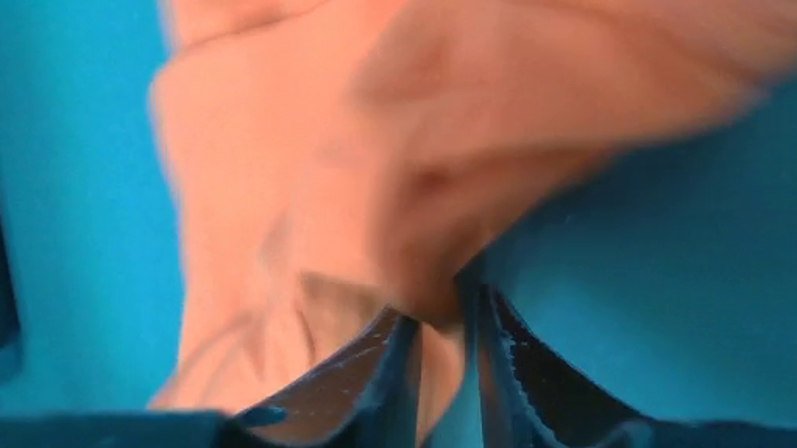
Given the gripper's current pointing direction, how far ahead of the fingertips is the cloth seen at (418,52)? Close to 2 inches.
